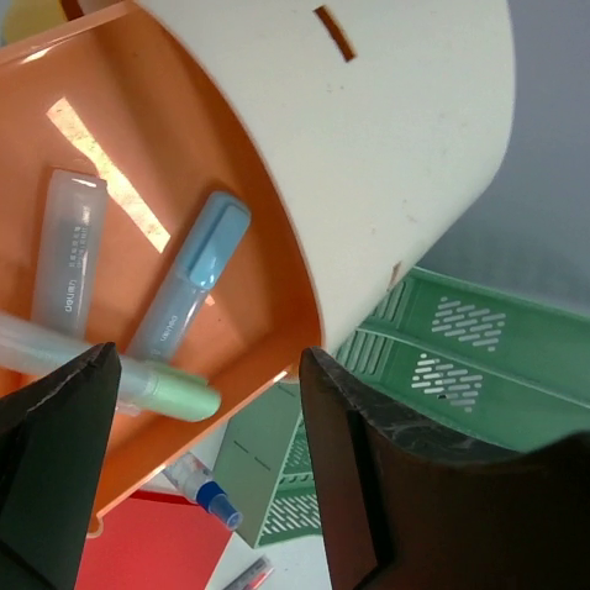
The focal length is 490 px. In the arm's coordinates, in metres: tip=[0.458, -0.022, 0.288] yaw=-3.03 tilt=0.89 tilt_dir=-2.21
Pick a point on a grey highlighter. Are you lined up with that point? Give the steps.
Grey highlighter: pixel (68, 253)
Going straight down, the gripper lands at: (94, 299)
Error right in the picture ≈ -0.012 m
Error up in the picture ≈ 0.022 m
Picture right, in the arm's axes = (cos(yaw), sin(yaw)) = (cos(-3.03), sin(-3.03)) = (-0.994, -0.111)
Picture up, in the arm's axes = (-sin(yaw), cos(yaw)) = (0.111, -0.994)
Move = error right × picture right + error up × picture up = -0.012 × (-0.994, -0.111) + 0.022 × (0.111, -0.994) = (0.014, -0.021) m
New position = tip + move = (0.458, -0.022) + (0.014, -0.021) = (0.472, -0.043) m
Distance to move = √(0.014² + (-0.021)²) = 0.025 m
Lined up (within 0.02 m)? 0.025 ≥ 0.02, so no
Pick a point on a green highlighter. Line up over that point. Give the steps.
Green highlighter: pixel (167, 393)
Going straight down, the gripper lands at: (94, 299)
Error right in the picture ≈ 0.019 m
Error up in the picture ≈ -0.039 m
Picture right, in the arm's axes = (cos(yaw), sin(yaw)) = (cos(-3.03), sin(-3.03)) = (-0.994, -0.111)
Picture up, in the arm's axes = (-sin(yaw), cos(yaw)) = (0.111, -0.994)
Move = error right × picture right + error up × picture up = 0.019 × (-0.994, -0.111) + (-0.039) × (0.111, -0.994) = (-0.023, 0.037) m
New position = tip + move = (0.458, -0.022) + (-0.023, 0.037) = (0.435, 0.015) m
Distance to move = √((-0.023)² + 0.037²) = 0.044 m
Lined up before moving (within 0.02 m)? 0.044 ≥ 0.02, so no
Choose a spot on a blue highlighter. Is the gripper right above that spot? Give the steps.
Blue highlighter: pixel (193, 278)
Going straight down, the gripper lands at: (94, 299)
Error right in the picture ≈ 0.045 m
Error up in the picture ≈ 0.005 m
Picture right, in the arm's axes = (cos(yaw), sin(yaw)) = (cos(-3.03), sin(-3.03)) = (-0.994, -0.111)
Picture up, in the arm's axes = (-sin(yaw), cos(yaw)) = (0.111, -0.994)
Move = error right × picture right + error up × picture up = 0.045 × (-0.994, -0.111) + 0.005 × (0.111, -0.994) = (-0.044, -0.010) m
New position = tip + move = (0.458, -0.022) + (-0.044, -0.010) = (0.414, -0.032) m
Distance to move = √((-0.044)² + (-0.010)²) = 0.045 m
Lined up (within 0.02 m)? 0.045 ≥ 0.02, so no
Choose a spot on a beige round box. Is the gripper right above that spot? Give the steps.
Beige round box: pixel (383, 136)
Going straight down, the gripper lands at: (94, 299)
Error right in the picture ≈ 0.095 m
Error up in the picture ≈ 0.068 m
Picture right, in the arm's axes = (cos(yaw), sin(yaw)) = (cos(-3.03), sin(-3.03)) = (-0.994, -0.111)
Picture up, in the arm's axes = (-sin(yaw), cos(yaw)) = (0.111, -0.994)
Move = error right × picture right + error up × picture up = 0.095 × (-0.994, -0.111) + 0.068 × (0.111, -0.994) = (-0.087, -0.078) m
New position = tip + move = (0.458, -0.022) + (-0.087, -0.078) = (0.371, -0.100) m
Distance to move = √((-0.087)² + (-0.078)²) = 0.117 m
Lined up (within 0.02 m)? 0.117 ≥ 0.02, so no
